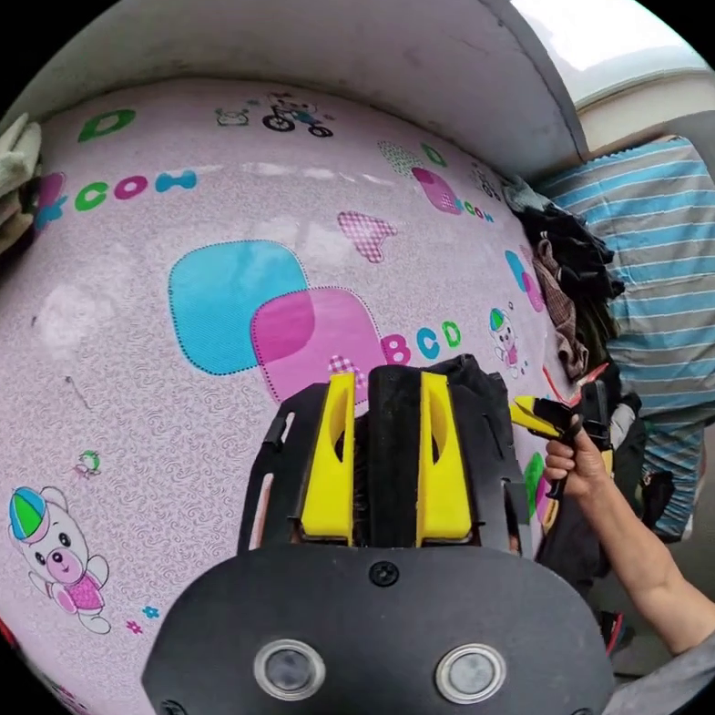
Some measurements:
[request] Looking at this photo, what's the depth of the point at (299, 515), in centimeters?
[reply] 6.2 cm.
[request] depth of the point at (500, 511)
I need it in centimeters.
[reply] 5.7 cm.
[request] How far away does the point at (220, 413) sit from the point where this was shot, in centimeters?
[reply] 23.4 cm.
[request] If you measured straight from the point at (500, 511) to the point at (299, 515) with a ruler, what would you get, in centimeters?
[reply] 5.8 cm.
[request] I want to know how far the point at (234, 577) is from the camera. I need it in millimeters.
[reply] 41 mm.
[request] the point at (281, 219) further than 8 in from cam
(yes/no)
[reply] Yes.
